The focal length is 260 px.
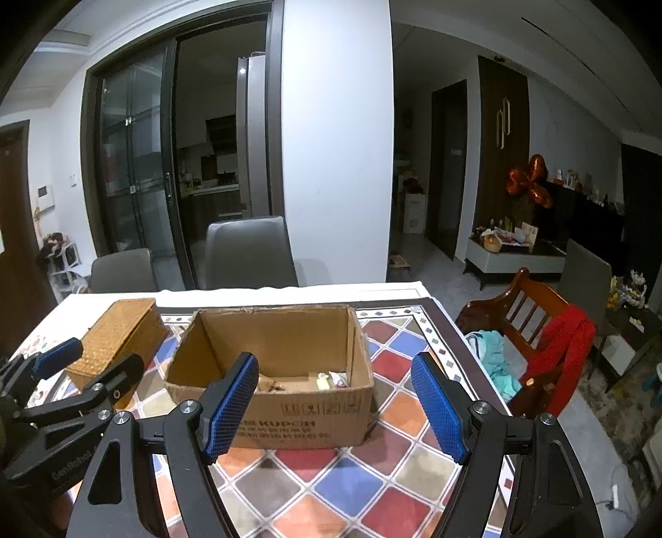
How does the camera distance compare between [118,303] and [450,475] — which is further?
[118,303]

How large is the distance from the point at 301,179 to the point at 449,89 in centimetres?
243.6

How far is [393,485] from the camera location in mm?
250

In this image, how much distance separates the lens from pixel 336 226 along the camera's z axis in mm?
1415

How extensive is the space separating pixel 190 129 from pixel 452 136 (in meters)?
3.470

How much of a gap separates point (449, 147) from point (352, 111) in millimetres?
2081

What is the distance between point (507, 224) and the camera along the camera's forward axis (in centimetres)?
211.0

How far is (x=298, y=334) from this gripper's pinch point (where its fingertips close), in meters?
0.255

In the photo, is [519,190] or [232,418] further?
[519,190]

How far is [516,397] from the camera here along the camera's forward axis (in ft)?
1.416

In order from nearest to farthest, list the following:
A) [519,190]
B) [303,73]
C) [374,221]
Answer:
[303,73] → [374,221] → [519,190]

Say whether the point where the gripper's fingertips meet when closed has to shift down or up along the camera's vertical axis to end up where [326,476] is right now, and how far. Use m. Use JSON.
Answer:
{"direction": "down", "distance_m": 0.215}

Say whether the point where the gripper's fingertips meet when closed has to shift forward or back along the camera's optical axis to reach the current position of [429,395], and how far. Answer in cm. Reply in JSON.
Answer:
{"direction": "back", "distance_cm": 3.2}

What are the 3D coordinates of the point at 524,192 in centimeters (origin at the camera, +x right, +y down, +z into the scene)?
(190.4, -92.8, 191.8)

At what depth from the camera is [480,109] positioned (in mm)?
1669

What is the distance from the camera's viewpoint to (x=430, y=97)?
260.1cm

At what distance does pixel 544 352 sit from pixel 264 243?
1093 millimetres

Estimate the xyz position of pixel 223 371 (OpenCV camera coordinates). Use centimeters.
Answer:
(-19.7, 15.3, 40.4)

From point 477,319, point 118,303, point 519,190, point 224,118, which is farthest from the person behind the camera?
point 224,118

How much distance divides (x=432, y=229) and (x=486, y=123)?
5.712 feet

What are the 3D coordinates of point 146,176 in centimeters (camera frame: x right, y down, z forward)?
(-125.6, -72.8, 124.5)

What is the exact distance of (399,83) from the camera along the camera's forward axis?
2.817 meters

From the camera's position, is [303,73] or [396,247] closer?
[303,73]

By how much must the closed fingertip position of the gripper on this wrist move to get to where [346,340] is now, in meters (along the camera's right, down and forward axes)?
(0.018, 0.048, 0.258)

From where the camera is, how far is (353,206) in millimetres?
1366

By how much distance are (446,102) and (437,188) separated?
1202 mm

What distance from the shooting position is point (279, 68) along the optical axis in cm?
95.8
